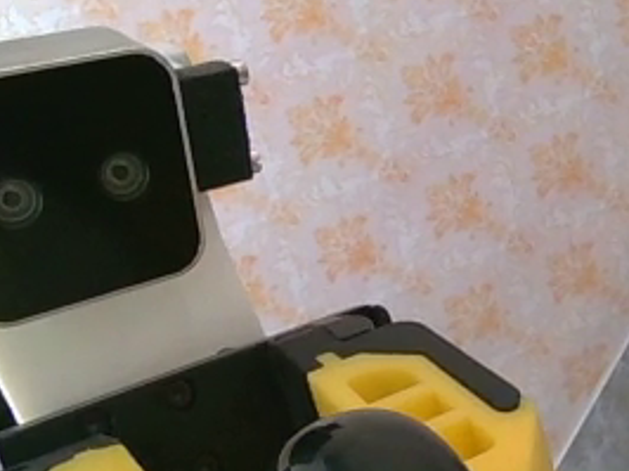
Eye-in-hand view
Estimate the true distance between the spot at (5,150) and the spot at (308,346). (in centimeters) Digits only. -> 6.1
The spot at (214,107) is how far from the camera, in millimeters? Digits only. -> 181
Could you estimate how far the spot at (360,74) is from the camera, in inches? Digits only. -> 28.8
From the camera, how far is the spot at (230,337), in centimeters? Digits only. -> 19.6
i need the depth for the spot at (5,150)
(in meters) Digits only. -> 0.156
